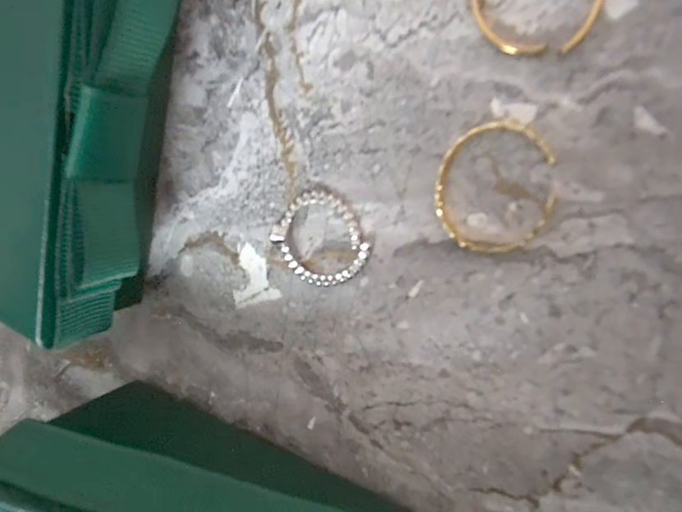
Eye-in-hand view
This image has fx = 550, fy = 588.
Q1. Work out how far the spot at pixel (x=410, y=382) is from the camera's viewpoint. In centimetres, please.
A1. 11.4

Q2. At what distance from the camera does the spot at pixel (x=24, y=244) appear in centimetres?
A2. 10.3

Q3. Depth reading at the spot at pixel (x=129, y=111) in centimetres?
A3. 10.6

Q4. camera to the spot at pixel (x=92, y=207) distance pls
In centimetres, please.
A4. 10.3

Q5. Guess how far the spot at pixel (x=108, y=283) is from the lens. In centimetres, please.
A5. 11.4

